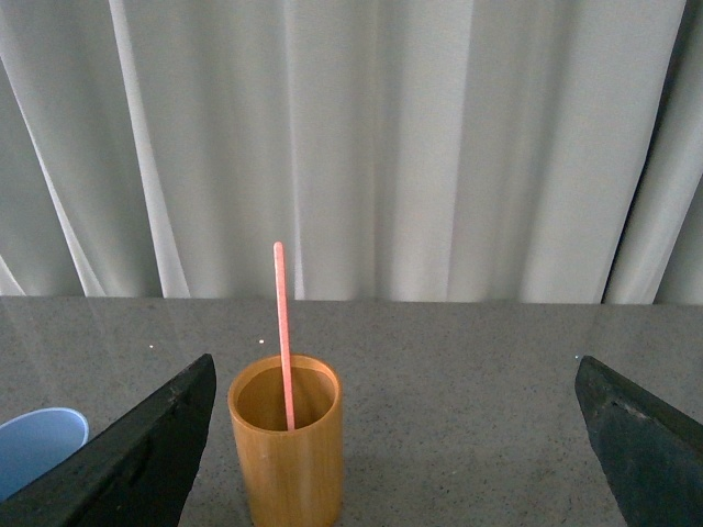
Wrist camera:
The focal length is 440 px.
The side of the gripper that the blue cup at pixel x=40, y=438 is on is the left.
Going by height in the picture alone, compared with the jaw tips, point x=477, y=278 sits higher.
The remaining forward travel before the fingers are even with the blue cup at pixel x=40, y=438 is 0.141 meters.
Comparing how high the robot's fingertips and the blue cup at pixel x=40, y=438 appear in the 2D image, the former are higher.
